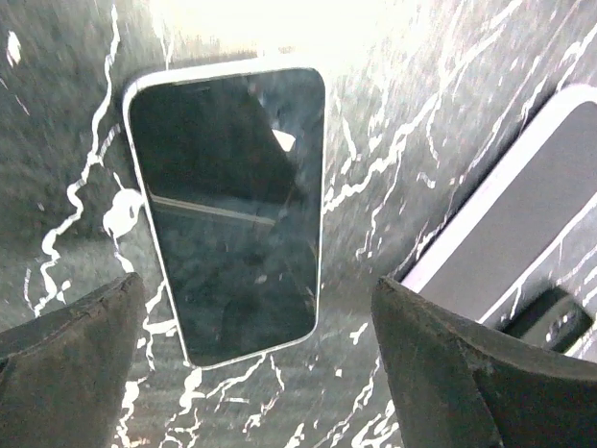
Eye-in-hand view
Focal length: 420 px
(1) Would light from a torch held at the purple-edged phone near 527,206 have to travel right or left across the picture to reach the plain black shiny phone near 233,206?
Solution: Left.
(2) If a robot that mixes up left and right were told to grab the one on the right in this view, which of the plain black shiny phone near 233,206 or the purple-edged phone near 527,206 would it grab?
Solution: The plain black shiny phone.
